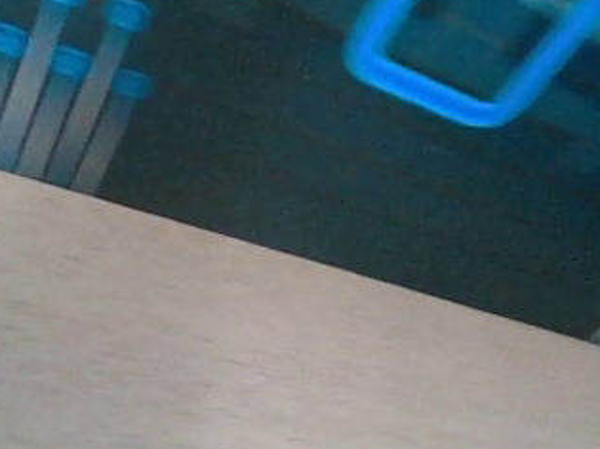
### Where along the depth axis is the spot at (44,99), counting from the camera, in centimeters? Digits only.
43.2

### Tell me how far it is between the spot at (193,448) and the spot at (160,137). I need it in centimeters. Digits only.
19.7

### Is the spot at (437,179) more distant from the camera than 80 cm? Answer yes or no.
No.

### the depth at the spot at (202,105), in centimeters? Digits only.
46.2

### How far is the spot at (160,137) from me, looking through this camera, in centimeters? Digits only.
46.7

